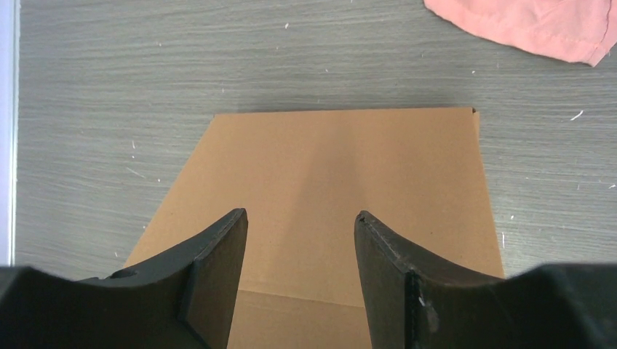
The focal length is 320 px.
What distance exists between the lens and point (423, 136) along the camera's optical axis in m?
0.264

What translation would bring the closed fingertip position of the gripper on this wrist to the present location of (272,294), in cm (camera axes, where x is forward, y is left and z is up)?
(4.8, 1.7, -5.5)

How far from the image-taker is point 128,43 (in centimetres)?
44.6

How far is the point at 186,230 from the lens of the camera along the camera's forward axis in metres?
0.244

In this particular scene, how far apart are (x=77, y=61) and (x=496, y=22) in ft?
1.847

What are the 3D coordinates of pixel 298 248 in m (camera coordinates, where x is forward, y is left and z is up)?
(0.216, 0.004, -0.048)

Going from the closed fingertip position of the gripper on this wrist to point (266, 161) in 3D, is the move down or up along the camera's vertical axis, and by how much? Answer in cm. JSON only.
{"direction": "up", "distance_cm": 3.3}

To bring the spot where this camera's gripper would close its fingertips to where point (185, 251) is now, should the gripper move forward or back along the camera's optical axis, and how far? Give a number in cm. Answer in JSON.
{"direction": "back", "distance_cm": 5.6}

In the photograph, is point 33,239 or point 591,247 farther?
point 33,239

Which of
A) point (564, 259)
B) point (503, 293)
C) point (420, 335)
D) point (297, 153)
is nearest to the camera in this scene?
point (503, 293)

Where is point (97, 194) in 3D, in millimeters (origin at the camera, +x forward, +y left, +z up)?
(473, 314, -24)

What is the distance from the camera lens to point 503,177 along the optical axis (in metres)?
0.316

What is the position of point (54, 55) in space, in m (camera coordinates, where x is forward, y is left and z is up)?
(0.489, 0.394, 0.194)

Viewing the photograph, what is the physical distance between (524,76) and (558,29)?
45 mm

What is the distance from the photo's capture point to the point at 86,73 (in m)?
0.471

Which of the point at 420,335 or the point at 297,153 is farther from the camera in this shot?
the point at 297,153

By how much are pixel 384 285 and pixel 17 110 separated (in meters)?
0.671

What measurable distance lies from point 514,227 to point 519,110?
118 millimetres

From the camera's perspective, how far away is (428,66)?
1.091 feet

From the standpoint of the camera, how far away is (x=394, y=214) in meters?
0.219

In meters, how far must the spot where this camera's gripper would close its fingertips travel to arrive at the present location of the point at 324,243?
0.071

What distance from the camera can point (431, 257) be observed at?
3.50 inches

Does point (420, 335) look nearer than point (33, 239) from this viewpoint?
Yes

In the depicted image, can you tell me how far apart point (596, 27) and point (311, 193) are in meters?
0.285

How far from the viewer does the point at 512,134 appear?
12.30 inches

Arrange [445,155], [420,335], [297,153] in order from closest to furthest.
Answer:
[420,335], [445,155], [297,153]

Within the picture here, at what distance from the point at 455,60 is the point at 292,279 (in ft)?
0.913
